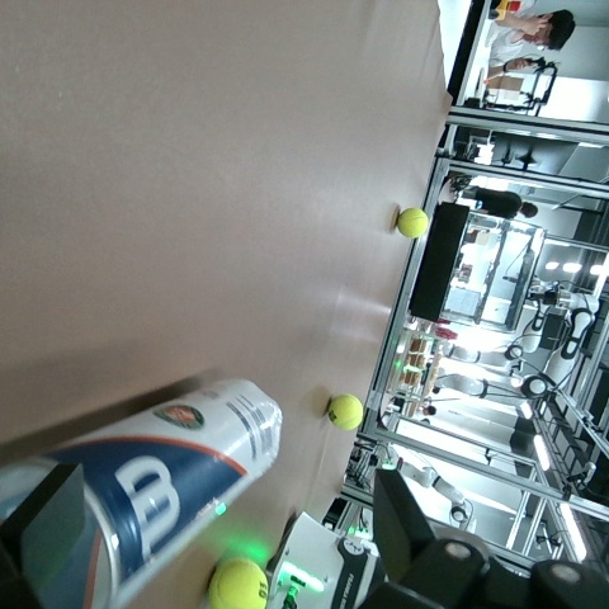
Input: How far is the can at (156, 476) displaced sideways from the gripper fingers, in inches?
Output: Left 1.5 inches
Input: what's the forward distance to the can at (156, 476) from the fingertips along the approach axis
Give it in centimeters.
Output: 5.9 centimeters
